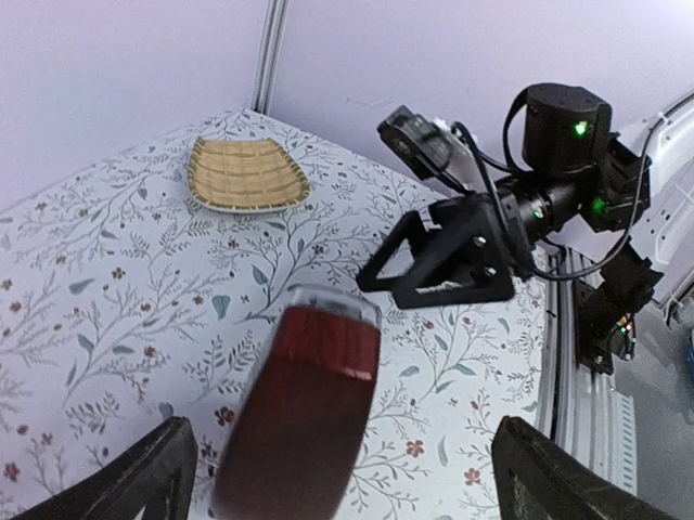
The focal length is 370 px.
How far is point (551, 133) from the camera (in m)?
0.223
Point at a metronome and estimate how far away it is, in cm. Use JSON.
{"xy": [304, 416], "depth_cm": 12.7}
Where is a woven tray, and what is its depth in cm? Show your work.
Pixel: (246, 173)
Opposite edges: (187, 175), (306, 177)
Apparent size = √((306 − 187)² + (177 − 175)²) = 119 px
Physical size ≈ 16.7 cm
Distance = focal length × physical size / apparent size = 370 × 16.7 / 119 = 51.9 cm
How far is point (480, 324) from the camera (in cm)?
43.5
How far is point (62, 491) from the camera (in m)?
0.184
